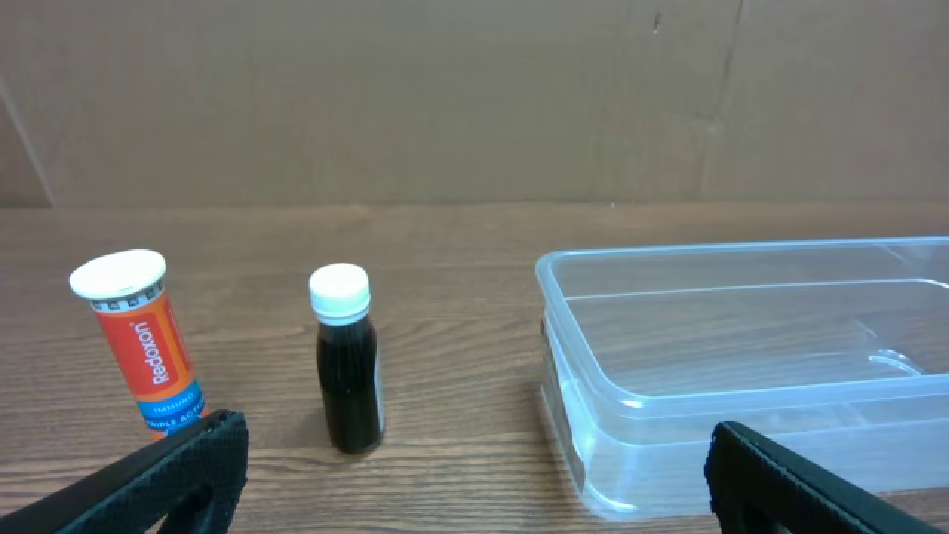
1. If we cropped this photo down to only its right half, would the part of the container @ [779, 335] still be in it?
yes
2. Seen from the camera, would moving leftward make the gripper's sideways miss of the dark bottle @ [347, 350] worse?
no
